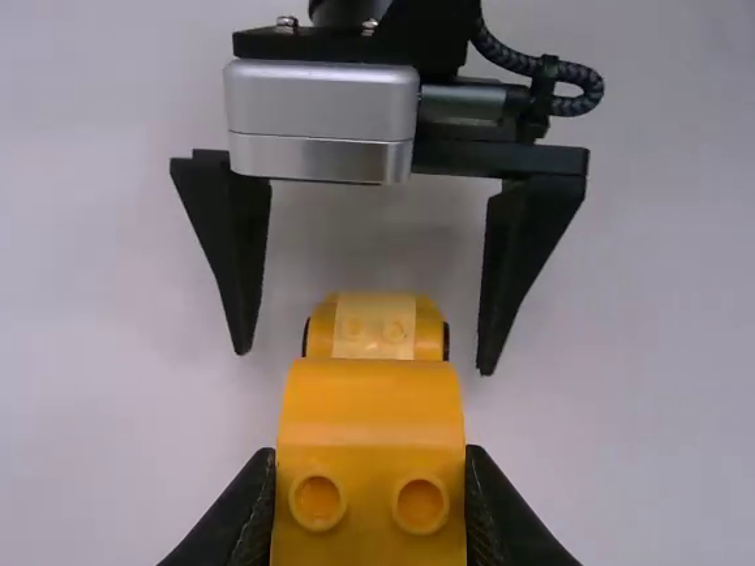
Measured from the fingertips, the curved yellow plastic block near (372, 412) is 0.6 in away.
